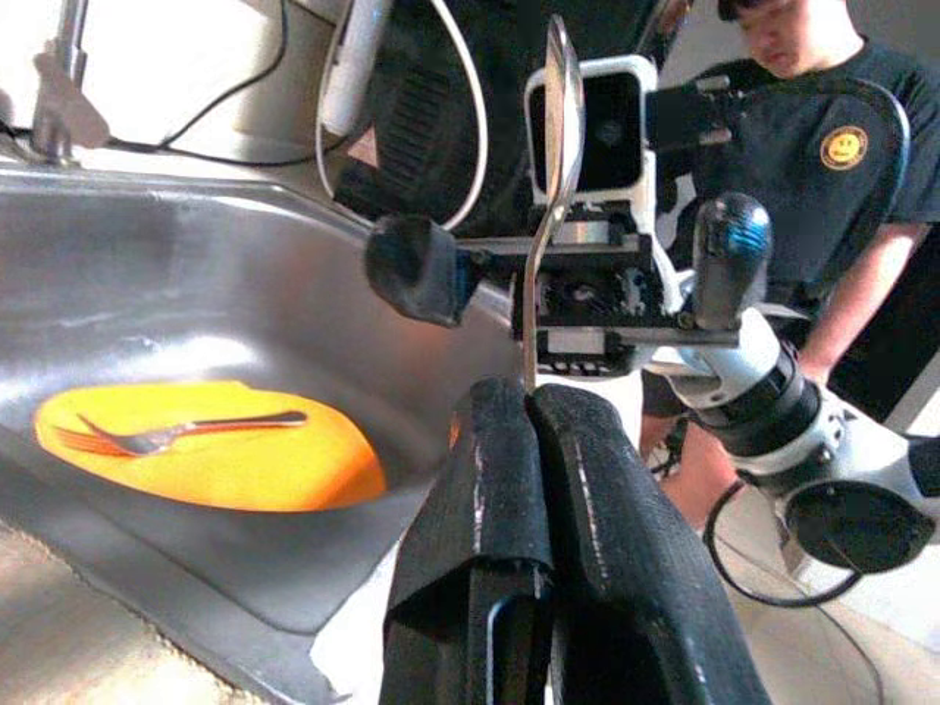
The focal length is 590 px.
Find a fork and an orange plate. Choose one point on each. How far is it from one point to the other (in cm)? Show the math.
Fork: at (175, 431), depth ≈ 42.1 cm
Orange plate: at (221, 457), depth ≈ 42.5 cm
Difference across the image ≈ 3.7 cm
Depth difference = 42.5 − 42.1 = 0.4 cm
Distance = √(difference across the image² + depth difference²) = √(3.7² + 0.4²) = 3.7 cm
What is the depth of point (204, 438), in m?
0.435
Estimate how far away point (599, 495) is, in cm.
6.6
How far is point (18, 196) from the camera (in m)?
0.405
